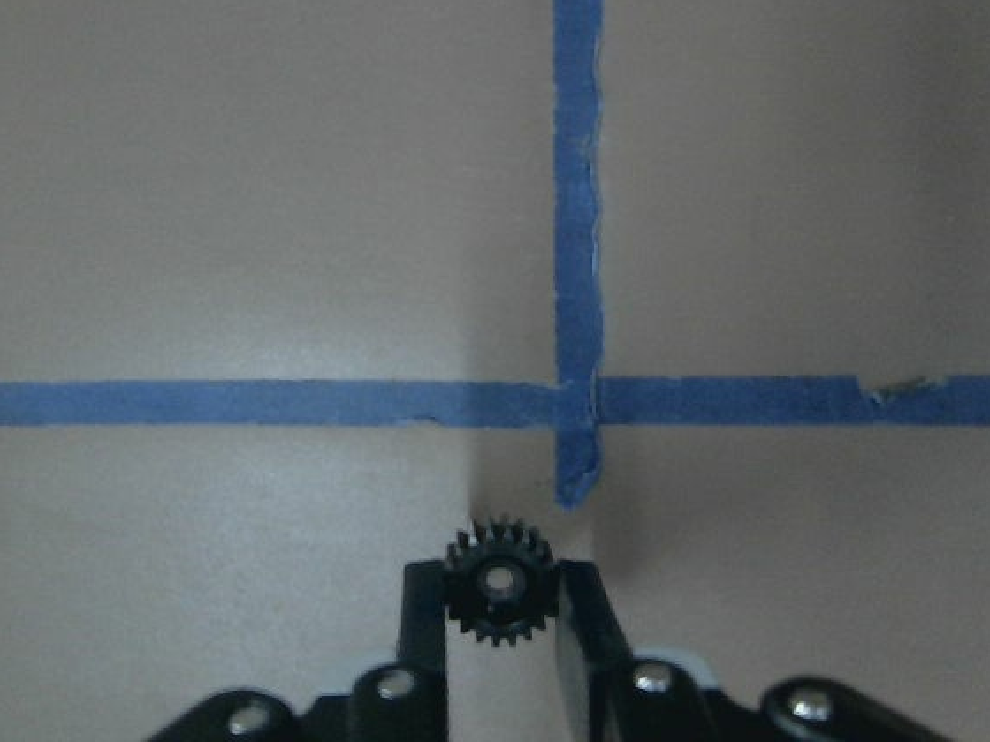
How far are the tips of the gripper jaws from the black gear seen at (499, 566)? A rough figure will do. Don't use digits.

fourteen millimetres

